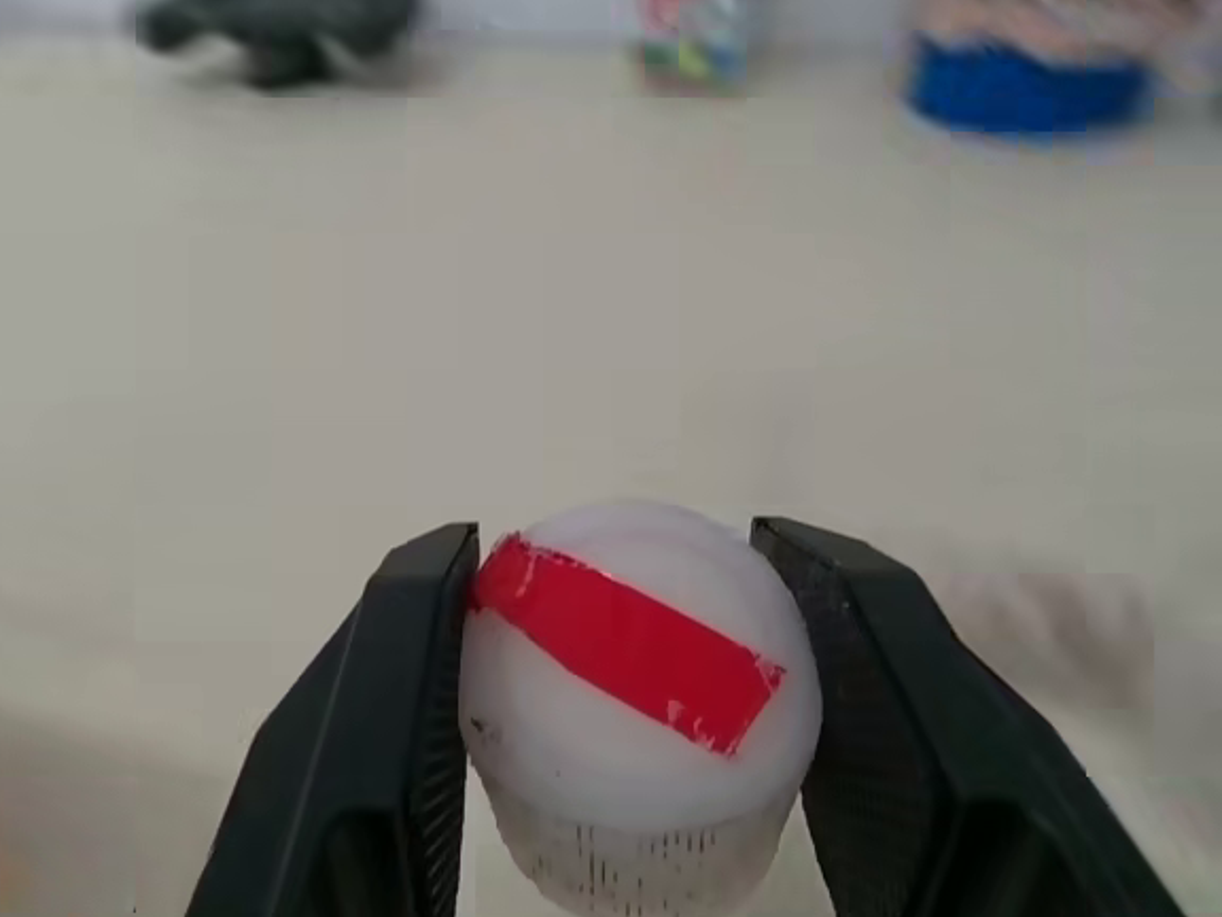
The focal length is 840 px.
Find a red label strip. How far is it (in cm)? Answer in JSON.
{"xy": [662, 663], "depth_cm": 7.1}
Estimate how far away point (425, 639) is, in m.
0.071
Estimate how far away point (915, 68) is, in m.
0.523
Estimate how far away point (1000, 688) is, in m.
0.066
